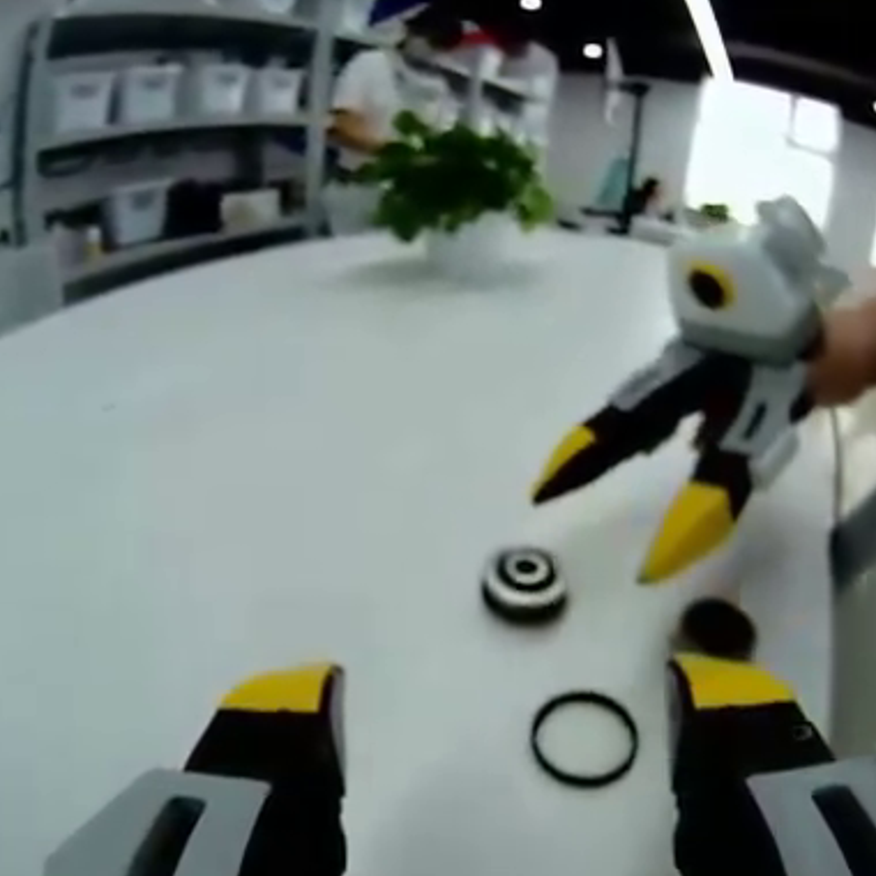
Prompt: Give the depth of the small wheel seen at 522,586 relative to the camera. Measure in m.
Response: The depth is 0.223 meters.

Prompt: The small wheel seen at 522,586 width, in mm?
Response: Probably around 39 millimeters.

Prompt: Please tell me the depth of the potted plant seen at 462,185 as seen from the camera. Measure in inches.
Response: Roughly 28.5 inches from the viewpoint.

